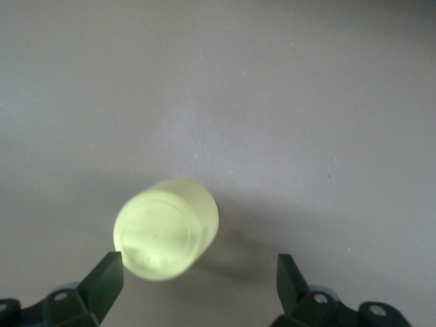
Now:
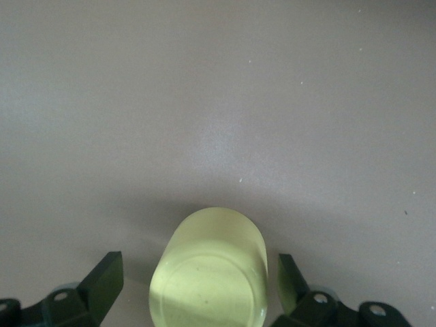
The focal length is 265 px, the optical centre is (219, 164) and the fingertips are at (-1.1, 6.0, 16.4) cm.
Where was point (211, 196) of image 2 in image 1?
[172, 170]
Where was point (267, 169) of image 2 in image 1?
[217, 145]
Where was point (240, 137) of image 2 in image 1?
[194, 120]
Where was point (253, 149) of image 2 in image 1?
[205, 129]
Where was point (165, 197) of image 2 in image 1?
[133, 172]
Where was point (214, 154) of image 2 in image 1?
[173, 134]
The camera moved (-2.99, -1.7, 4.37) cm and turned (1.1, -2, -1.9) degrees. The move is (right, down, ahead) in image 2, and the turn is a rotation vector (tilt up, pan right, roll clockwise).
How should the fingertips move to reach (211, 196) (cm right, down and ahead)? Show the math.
Match in image 1: (172, 170)
Lens distortion: small
With the camera's turn undone = (172, 170) rotated by (-1.1, 2, 1.9) degrees = (181, 174)
Shift in x = 181 - 211 = -30 px
Pixels from centre = 181 - 219 = -38 px
Depth = (focal length * move right - pixels from centre * move ahead) / shift = (265 * (-2.99) - (-38) * 4.37) / (-30) = (-792.35 - (-166.06)) / (-30) = -626.29 / (-30) = 20.9 cm
Right of the camera = (x - centre x) * depth / focal length = (211 - 219) * 20.9 / 265 = -0.6 cm
Down from the camera = (y - centre y) * depth / focal length = (196 - 164) * 20.9 / 265 = 2.5 cm
From the fingertips = (right, down, depth) - fingertips = (-0.6, 2.5, 20.9) - (-1.1, 6.0, 16.4) = (0.5, -3.5, 4.5) cm
Between the fingers? no
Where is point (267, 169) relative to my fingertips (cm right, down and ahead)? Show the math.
Match in image 1: (217, 145)
Lens distortion: small
With the camera's turn undone = (217, 145) rotated by (-1.1, 2, 1.9) degrees = (227, 150)
Shift in x = 227 - 267 = -40 px
Pixels from centre = 227 - 219 = 8 px
Depth = (focal length * move right - pixels from centre * move ahead) / shift = (265 * (-2.99) - 8 * 4.37) / (-40) = (-792.35 - 34.96) / (-40) = -827.31 / (-40) = 20.7 cm
Right of the camera = (x - centre x) * depth / focal length = (267 - 219) * 20.7 / 265 = 3.7 cm
Down from the camera = (y - centre y) * depth / focal length = (169 - 164) * 20.7 / 265 = 0.4 cm
From the fingertips = (right, down, depth) - fingertips = (3.7, 0.4, 20.7) - (-1.1, 6.0, 16.4) = (4.8, -5.6, 4.3) cm
Between the fingers? no
